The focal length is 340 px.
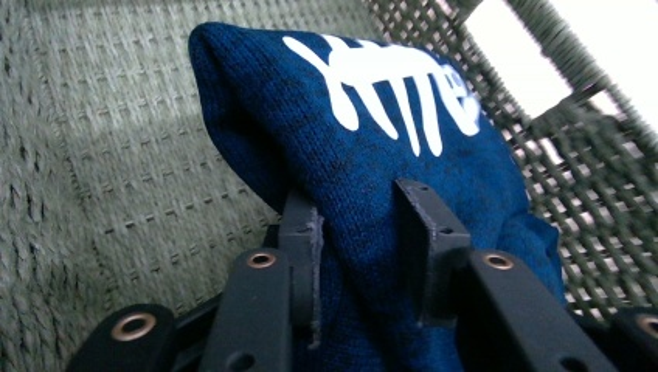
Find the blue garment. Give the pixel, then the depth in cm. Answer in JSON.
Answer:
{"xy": [373, 117], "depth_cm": 11.5}

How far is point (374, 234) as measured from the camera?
0.09 metres

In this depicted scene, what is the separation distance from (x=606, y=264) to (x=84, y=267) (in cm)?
29.1

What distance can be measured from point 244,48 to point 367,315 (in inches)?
3.17

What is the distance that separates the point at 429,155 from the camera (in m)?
0.14

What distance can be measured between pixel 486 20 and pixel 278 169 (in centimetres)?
18.5

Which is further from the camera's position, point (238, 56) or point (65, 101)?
point (65, 101)

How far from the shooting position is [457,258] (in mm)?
76

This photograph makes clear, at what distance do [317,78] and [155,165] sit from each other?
146 mm

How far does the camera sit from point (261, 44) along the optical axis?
0.09 meters

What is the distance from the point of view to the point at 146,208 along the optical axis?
0.627 ft

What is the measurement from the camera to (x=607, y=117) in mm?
173

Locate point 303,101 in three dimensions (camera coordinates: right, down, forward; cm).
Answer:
(-0.7, -2.3, 9.1)

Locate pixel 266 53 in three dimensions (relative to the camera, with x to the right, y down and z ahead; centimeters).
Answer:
(-1.7, -3.7, 9.3)

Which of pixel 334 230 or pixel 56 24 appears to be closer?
pixel 334 230

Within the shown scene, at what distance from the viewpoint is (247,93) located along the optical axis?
9.3cm

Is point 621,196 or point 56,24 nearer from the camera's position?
point 621,196

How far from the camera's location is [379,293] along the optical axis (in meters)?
0.09
